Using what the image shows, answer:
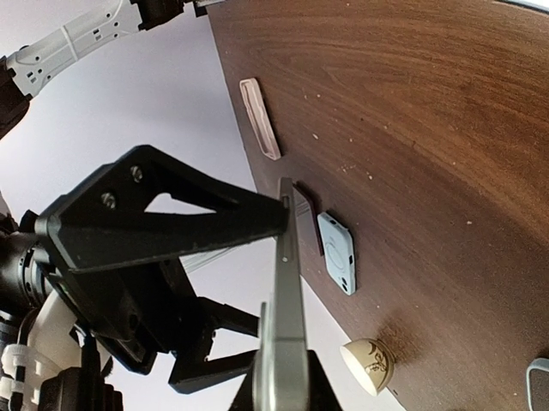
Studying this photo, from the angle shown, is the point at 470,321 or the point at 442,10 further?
the point at 470,321

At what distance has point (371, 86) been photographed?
223mm

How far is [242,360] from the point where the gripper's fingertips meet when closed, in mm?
64

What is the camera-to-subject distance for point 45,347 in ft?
0.349

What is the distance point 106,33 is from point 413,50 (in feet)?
1.227

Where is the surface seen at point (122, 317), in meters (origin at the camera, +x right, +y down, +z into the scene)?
(-0.073, 0.047, 0.113)

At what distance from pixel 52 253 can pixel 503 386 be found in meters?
0.373

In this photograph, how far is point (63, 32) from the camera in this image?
24.7 centimetres

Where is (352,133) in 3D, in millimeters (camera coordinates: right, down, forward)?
(71, -83, 283)

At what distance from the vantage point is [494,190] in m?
0.157

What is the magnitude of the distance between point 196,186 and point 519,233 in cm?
19.7

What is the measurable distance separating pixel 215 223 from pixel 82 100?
0.655 metres

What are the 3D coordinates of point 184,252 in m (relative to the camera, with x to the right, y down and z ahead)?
(-0.032, 0.012, 0.091)

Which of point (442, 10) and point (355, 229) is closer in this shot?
point (442, 10)

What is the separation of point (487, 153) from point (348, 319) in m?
0.521

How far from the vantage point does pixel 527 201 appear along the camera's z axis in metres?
0.134

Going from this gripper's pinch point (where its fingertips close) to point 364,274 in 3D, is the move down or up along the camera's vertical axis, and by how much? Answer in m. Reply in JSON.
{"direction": "down", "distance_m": 0.038}

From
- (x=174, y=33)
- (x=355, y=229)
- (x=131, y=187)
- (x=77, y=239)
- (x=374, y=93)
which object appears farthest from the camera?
(x=174, y=33)

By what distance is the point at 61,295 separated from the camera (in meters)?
0.110

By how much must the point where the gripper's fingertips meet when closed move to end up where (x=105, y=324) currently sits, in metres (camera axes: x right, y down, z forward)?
(-0.080, -0.004, 0.013)

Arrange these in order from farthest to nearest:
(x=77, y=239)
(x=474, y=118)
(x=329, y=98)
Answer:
(x=329, y=98) > (x=474, y=118) > (x=77, y=239)

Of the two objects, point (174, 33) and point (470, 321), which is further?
point (174, 33)

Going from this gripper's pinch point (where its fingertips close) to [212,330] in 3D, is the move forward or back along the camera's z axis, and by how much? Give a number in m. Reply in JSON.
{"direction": "forward", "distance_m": 0.078}

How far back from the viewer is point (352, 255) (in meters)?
0.417

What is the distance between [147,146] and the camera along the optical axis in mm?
119

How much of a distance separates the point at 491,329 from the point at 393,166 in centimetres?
17.9

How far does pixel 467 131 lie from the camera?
6.25 inches
